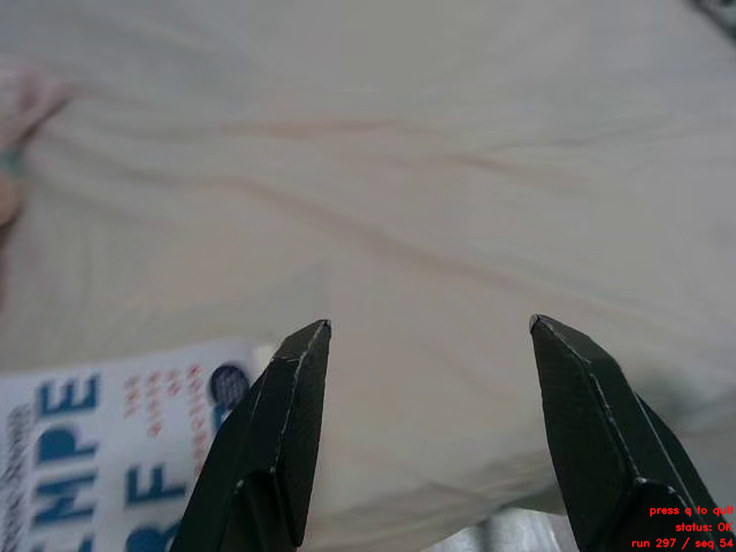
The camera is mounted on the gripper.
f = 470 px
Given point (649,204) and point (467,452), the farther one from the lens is point (649,204).
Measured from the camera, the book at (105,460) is 0.297 m away.
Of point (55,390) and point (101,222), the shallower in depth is point (55,390).
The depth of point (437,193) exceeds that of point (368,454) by 0.124 m.
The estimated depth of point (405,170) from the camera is 0.462 m.
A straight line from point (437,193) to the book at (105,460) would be 0.340 m long.
